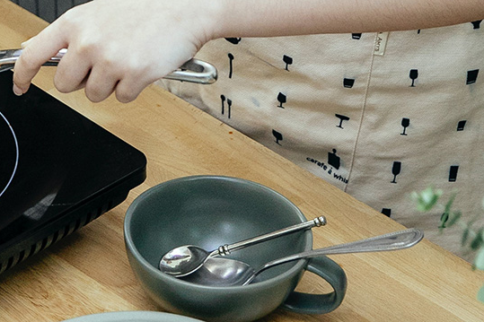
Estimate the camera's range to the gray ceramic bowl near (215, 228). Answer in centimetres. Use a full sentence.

From the lens, the gray ceramic bowl near (215, 228) is about 102.4 cm away.

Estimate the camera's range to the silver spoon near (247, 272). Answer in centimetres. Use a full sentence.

From the lens, the silver spoon near (247, 272) is about 97.9 cm away.

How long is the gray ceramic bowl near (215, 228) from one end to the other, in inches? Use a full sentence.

At full length, the gray ceramic bowl near (215, 228) measures close to 6.1 in.

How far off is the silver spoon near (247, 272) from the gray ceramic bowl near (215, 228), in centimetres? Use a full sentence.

The gray ceramic bowl near (215, 228) and the silver spoon near (247, 272) are 5.3 cm apart.

